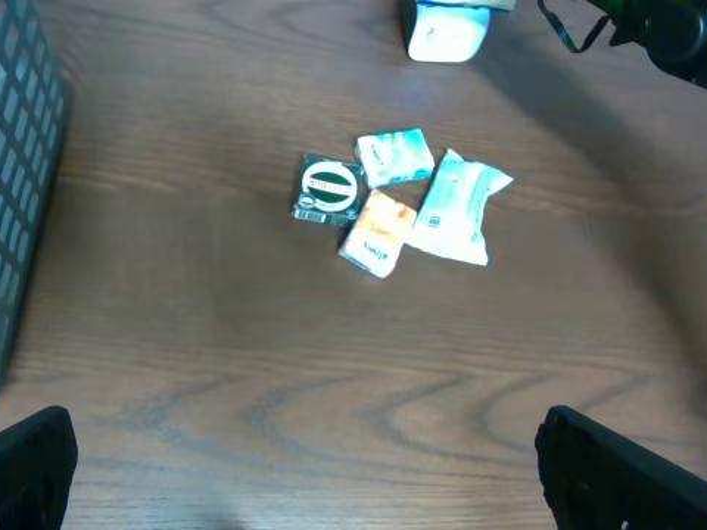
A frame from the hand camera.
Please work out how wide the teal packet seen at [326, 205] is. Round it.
Looks like 6 centimeters.

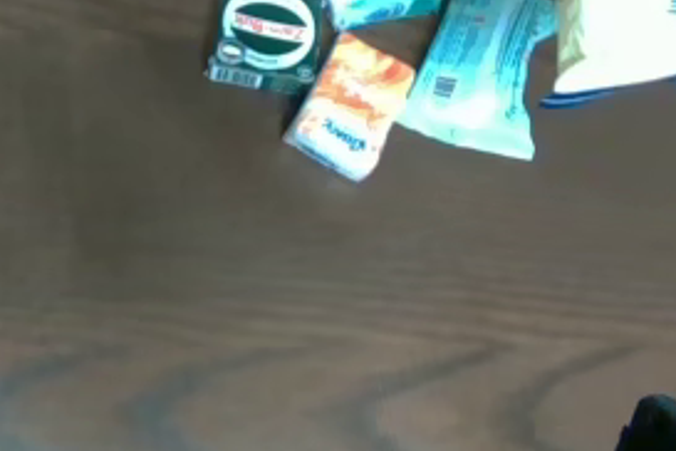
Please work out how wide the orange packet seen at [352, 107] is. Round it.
Looks like 5 centimeters.

